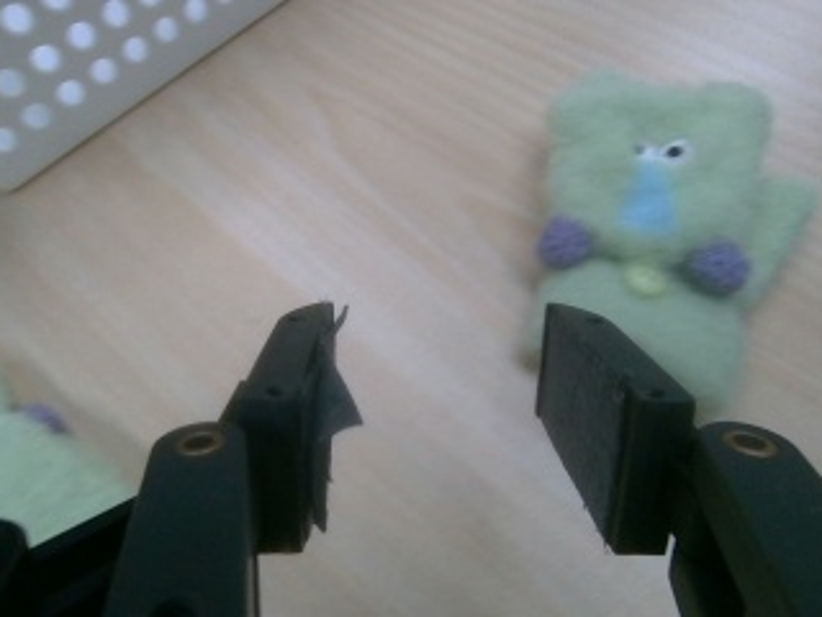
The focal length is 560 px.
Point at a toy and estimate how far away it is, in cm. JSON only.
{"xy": [674, 227], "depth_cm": 16.8}
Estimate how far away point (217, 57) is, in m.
0.24
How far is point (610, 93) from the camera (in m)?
0.20
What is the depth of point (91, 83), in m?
0.21
